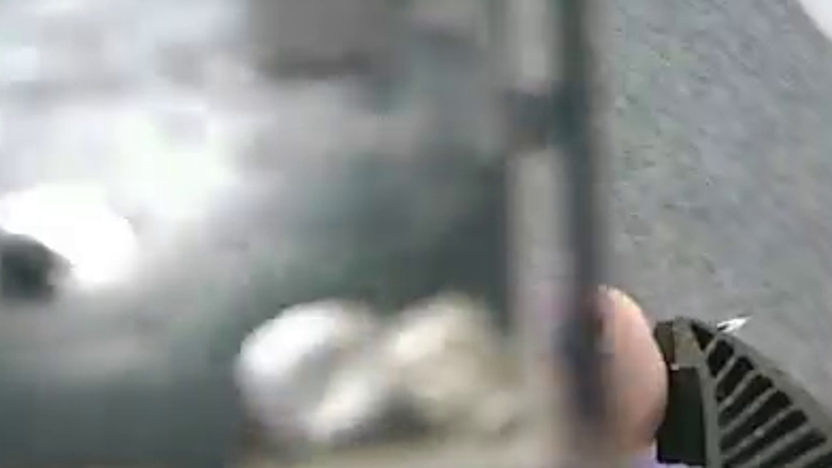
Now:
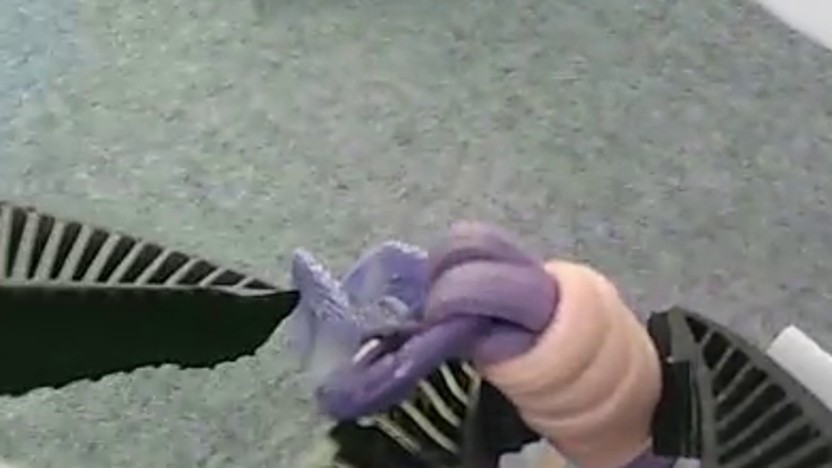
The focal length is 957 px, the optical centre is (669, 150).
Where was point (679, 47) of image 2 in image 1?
[717, 29]
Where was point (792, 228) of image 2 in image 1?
[787, 231]
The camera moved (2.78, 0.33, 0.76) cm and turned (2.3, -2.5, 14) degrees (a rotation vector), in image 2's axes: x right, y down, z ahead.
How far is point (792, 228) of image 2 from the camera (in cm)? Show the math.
Same point in image 1: (787, 231)
Lens distortion: small
With the camera's turn undone = (787, 231) rotated by (-2.3, 2.5, -14) degrees = (851, 234)
Shift in x = 851 - 792 = 59 px
Pixels from centre = 851 - 669 = 182 px
Depth = (focal length * move right - pixels from centre * move ahead) / shift = (957 * 2.78 - 182 * 0.76) / 59 = (2660.46 - 138.32) / 59 = 2522.14 / 59 = 42.7 cm
